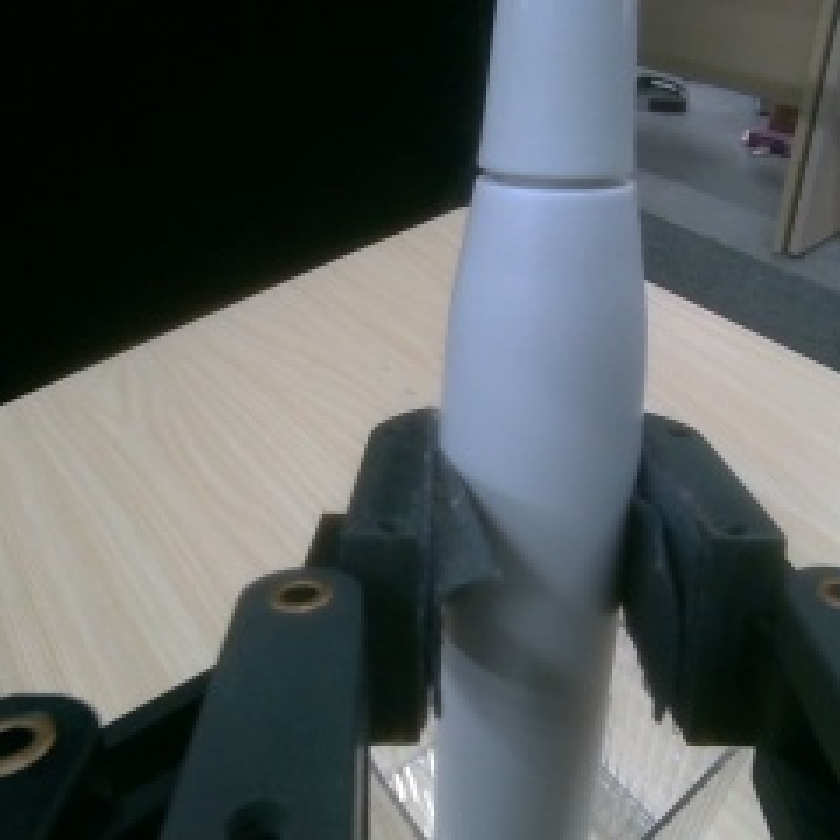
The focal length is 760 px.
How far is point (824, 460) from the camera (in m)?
0.418
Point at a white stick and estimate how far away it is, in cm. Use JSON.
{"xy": [544, 376], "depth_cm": 8.2}
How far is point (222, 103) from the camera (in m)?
0.566
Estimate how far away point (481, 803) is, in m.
0.106
